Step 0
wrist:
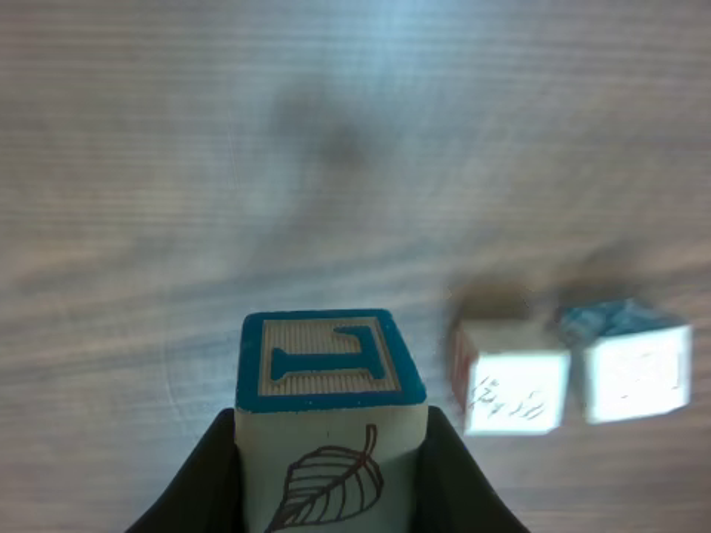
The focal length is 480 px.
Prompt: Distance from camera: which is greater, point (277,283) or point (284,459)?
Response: point (277,283)

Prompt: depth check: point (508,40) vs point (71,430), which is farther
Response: point (71,430)

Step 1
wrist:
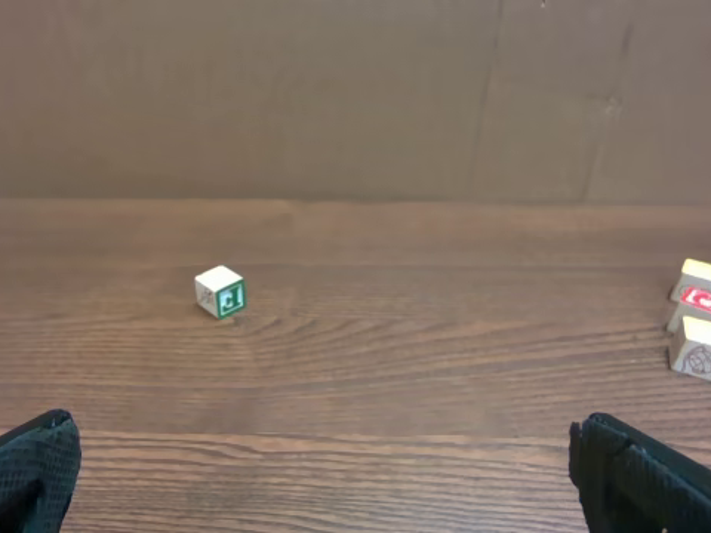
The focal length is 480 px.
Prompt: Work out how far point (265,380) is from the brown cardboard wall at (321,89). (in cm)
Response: 36.4

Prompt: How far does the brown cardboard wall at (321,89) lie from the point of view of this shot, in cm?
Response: 55.8

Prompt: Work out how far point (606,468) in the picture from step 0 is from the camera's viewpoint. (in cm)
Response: 21.0

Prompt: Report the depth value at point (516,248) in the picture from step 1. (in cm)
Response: 51.4

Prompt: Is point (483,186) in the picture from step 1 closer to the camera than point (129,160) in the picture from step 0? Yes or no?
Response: no

